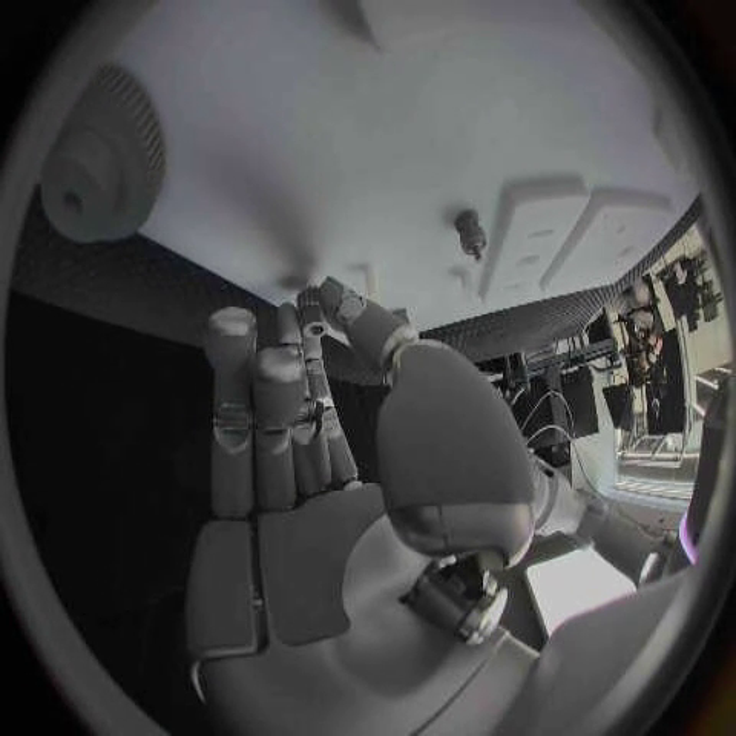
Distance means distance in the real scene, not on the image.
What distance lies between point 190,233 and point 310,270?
0.234 ft

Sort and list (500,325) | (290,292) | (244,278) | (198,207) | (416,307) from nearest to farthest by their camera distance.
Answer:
(198,207) → (244,278) → (290,292) → (416,307) → (500,325)

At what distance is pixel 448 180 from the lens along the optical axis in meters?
0.073

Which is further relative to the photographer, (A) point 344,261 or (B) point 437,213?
(A) point 344,261

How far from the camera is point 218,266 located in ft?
0.318

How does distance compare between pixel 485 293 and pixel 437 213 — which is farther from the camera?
pixel 485 293

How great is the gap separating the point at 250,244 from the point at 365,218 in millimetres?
60

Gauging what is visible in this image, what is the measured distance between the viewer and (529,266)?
11.9cm

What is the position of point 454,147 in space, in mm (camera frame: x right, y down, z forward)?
(37, -69, 59)

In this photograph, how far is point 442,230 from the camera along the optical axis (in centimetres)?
10.3

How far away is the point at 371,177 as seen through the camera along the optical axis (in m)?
0.072

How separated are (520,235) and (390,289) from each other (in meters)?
0.098

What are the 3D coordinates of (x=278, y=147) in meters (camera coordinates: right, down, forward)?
(-0.029, -0.062, 0.054)

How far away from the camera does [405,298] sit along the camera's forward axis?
174 mm

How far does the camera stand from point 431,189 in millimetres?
78

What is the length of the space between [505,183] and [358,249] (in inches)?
3.32

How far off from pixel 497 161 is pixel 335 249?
0.295ft

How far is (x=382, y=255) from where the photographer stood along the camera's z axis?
11.9 cm

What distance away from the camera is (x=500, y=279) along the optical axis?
139 millimetres

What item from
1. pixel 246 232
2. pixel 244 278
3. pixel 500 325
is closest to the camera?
pixel 246 232

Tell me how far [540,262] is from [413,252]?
106 millimetres

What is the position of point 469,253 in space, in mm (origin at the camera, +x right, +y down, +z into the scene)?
(57, -48, 95)

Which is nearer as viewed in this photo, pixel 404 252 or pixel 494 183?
pixel 494 183
